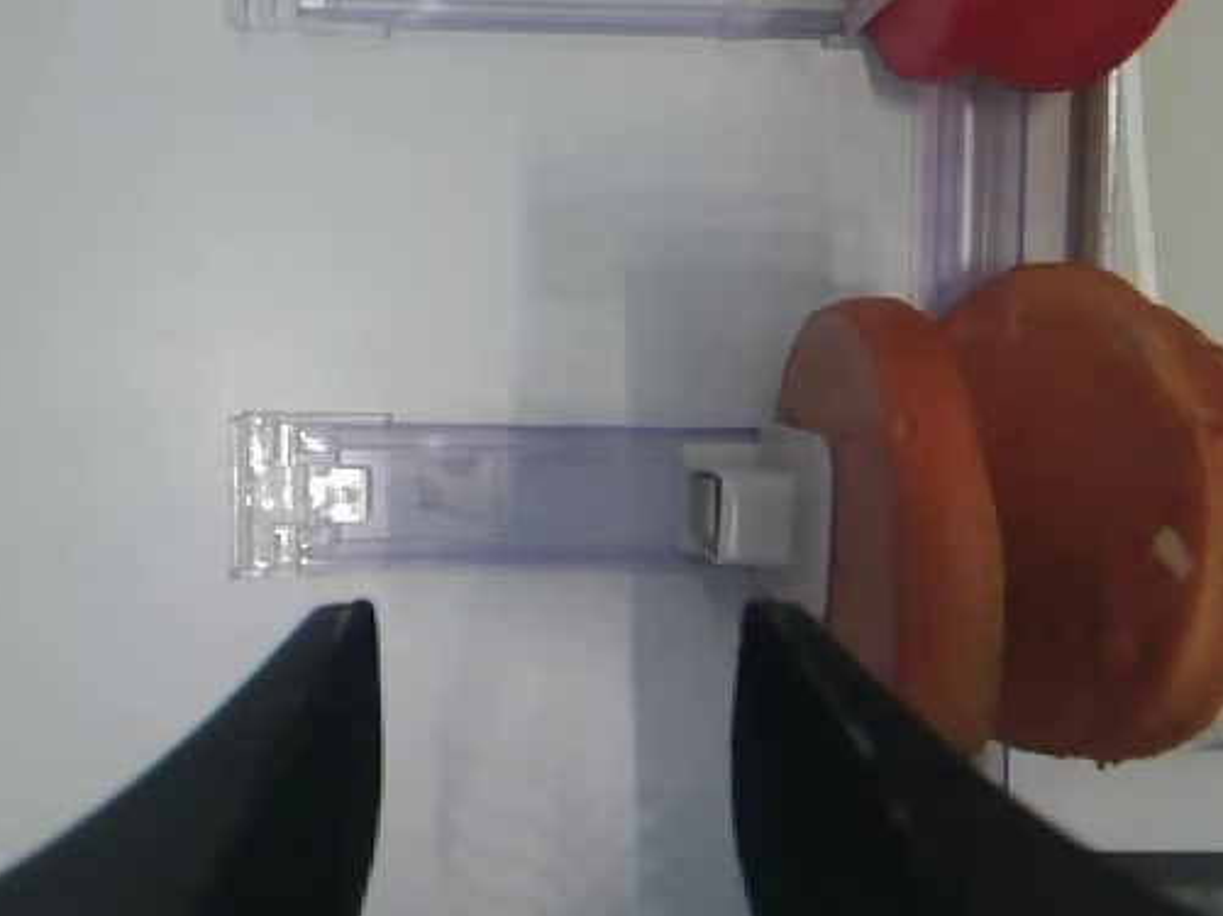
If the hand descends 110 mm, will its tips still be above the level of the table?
yes
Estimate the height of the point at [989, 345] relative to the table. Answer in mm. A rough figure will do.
about 45 mm
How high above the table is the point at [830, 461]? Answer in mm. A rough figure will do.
about 63 mm
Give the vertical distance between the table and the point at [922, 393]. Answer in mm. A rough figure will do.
about 90 mm
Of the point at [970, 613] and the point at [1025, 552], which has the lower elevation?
the point at [1025, 552]
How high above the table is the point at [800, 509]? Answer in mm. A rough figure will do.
about 49 mm
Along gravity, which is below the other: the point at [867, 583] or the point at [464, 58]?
the point at [464, 58]
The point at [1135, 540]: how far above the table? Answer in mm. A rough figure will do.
about 84 mm
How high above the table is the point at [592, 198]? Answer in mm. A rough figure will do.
about 0 mm
